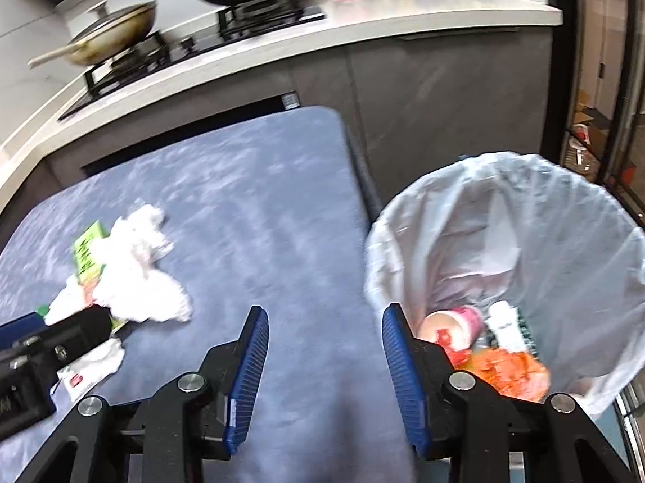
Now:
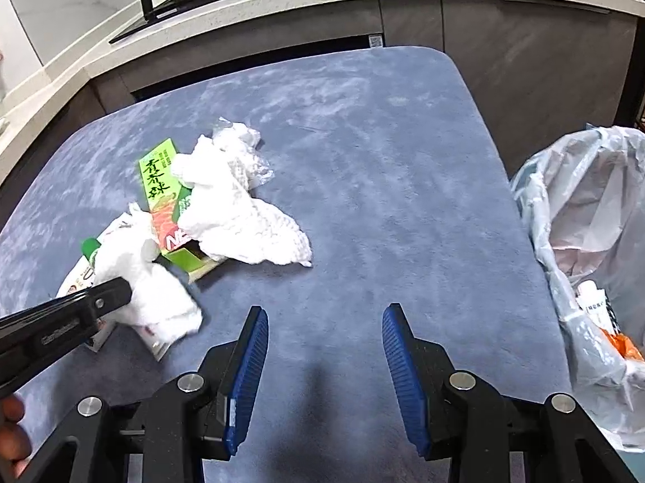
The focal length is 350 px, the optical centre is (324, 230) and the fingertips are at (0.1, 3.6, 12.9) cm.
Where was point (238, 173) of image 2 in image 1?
[139, 251]
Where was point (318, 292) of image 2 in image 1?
[193, 341]
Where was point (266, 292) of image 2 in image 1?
[160, 343]
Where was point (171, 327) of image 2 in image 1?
[98, 369]
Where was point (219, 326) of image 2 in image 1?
[128, 370]
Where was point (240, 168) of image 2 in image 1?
[142, 245]
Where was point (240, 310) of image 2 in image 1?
[143, 357]
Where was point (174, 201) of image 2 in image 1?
[96, 276]
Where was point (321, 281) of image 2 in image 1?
[196, 332]
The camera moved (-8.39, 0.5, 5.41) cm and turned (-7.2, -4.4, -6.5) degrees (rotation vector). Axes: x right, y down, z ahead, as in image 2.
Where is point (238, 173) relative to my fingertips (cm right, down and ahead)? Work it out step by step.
In image 1: (139, 251)
Lens distortion: too large to triangulate
Estimated depth ≈ 25.0 cm
Right of the camera ≈ -6.4 cm
Down from the camera ≈ -4.2 cm
Offset = (right, down, depth) - fingertips = (-6.4, -4.2, 25.0) - (0.1, 3.6, 12.9) = (-6.5, -7.8, 12.1) cm
Would the fingertips close on that exact spot? no
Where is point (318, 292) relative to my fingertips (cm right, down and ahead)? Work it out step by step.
In image 1: (193, 341)
Lens distortion: too large to triangulate
Estimated depth ≈ 20.3 cm
Right of the camera = (x - centre x) × depth / focal length = (318 - 324) × 20.3 / 350 = -0.3 cm
Down from the camera = (y - centre y) × depth / focal length = (292 - 230) × 20.3 / 350 = 3.6 cm
Offset = (right, down, depth) - fingertips = (-0.3, 3.6, 20.3) - (0.1, 3.6, 12.9) = (-0.4, 0.0, 7.4) cm
Would the fingertips close on that exact spot? no
